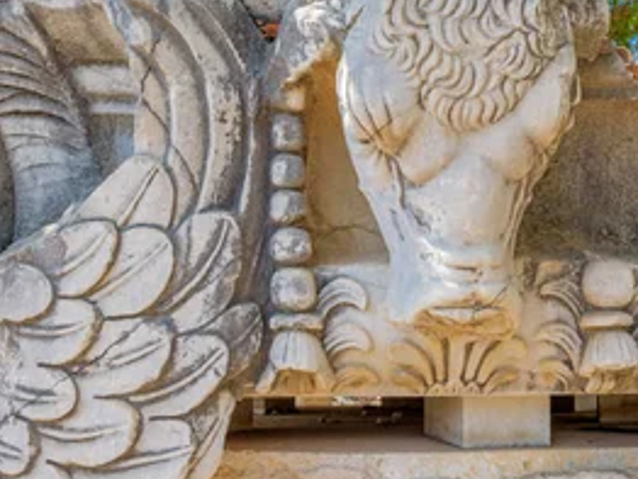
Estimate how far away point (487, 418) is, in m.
2.066
